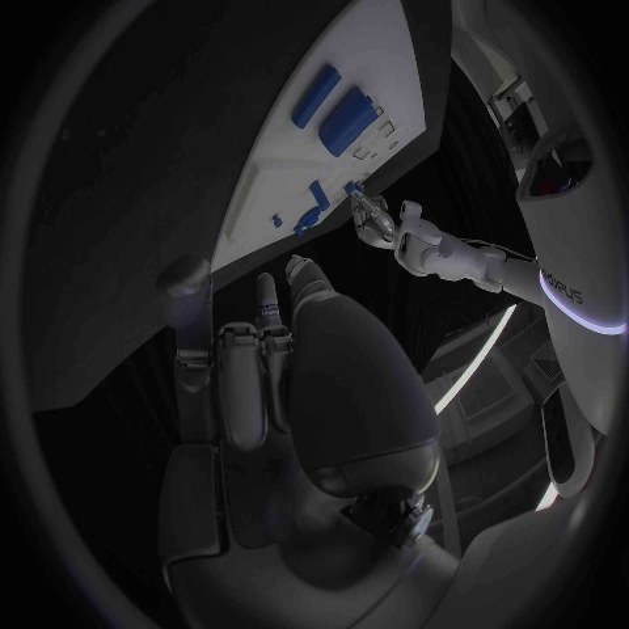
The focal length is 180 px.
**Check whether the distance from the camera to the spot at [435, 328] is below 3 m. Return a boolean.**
true

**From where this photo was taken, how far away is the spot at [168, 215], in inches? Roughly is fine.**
5 in

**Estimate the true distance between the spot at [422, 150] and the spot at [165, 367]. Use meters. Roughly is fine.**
1.33 m

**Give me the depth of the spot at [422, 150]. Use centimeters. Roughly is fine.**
42 cm

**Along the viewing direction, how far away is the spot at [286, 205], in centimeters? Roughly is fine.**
25 cm

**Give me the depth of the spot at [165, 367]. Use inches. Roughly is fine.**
28 in

